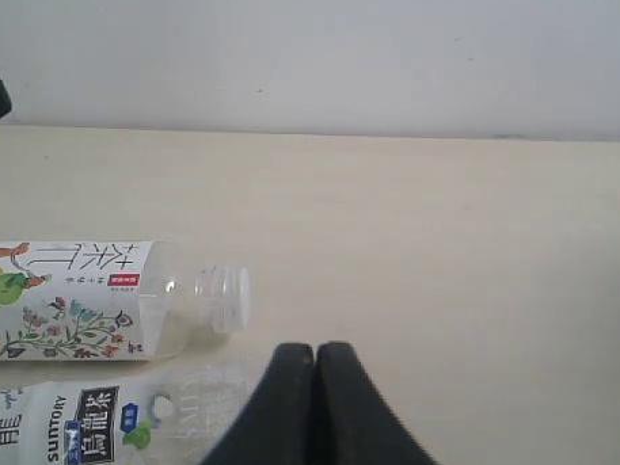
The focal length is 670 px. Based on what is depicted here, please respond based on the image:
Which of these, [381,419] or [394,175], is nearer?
[381,419]

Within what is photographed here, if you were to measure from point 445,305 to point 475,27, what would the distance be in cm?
30.5

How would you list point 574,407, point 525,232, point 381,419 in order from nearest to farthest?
point 381,419 < point 574,407 < point 525,232

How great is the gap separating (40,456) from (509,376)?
10.05 inches

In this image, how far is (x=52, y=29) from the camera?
0.660 metres

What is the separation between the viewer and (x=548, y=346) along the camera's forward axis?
41.7 centimetres

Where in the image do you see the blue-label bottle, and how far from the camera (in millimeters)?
[16,456], 280 millimeters

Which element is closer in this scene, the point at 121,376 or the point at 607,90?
the point at 121,376

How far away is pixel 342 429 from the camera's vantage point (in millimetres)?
88

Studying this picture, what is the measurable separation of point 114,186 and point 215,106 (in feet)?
0.499

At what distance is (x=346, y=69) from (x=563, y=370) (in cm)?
37.1

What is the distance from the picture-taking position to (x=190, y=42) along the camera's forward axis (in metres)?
0.655

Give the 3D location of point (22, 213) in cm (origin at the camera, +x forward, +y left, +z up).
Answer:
(55.6, 23.7, 1.6)

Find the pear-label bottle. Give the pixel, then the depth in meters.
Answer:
[84,300], 0.373 meters

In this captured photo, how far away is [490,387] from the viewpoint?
390 millimetres

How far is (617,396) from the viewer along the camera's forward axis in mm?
384

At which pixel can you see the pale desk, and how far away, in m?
(531, 259), 0.493 m

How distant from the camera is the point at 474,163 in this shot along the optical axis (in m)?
0.625

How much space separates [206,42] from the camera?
0.654 m

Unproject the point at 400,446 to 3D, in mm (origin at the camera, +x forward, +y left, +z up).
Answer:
(84, -11, -26)
